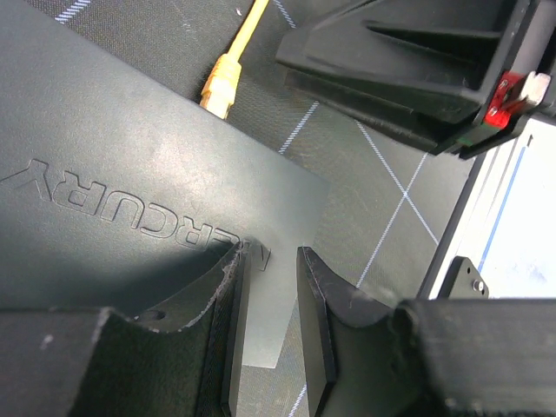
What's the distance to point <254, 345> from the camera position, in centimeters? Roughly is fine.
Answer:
Close to 16 centimeters.
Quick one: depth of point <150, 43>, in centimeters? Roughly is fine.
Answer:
The camera is 15 centimeters from point <150, 43>.
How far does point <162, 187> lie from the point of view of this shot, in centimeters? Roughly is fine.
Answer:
It's about 13 centimeters away.
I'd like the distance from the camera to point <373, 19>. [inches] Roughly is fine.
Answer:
5 inches.
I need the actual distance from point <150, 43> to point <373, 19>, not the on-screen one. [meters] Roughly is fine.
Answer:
Roughly 0.10 meters in a straight line.
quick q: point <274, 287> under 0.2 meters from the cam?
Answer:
Yes
